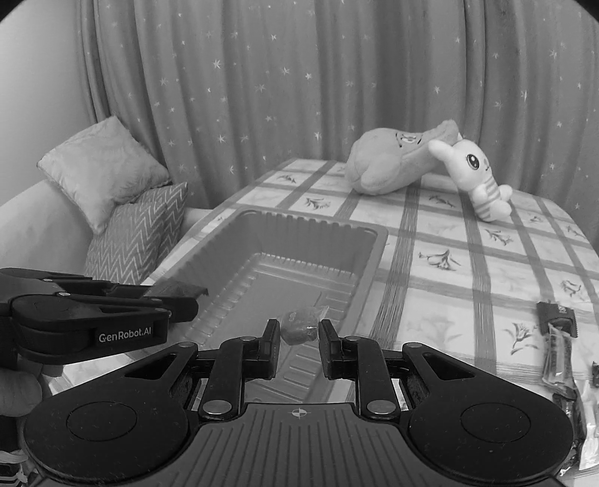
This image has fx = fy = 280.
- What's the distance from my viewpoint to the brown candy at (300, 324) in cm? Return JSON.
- {"answer_cm": 13.8}
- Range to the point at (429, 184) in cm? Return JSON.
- {"answer_cm": 58.0}
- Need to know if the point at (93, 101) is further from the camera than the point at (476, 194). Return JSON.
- {"answer": true}
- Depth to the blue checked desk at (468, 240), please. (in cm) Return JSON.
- {"answer_cm": 39.7}
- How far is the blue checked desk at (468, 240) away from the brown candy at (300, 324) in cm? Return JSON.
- {"answer_cm": 38.5}
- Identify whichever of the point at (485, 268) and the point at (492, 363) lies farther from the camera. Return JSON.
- {"answer": "point at (485, 268)"}
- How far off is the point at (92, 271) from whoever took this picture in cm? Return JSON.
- {"answer_cm": 77.2}
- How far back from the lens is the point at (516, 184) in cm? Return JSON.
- {"answer_cm": 54.9}
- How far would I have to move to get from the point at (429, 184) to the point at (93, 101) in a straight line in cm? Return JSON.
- {"answer_cm": 143.5}
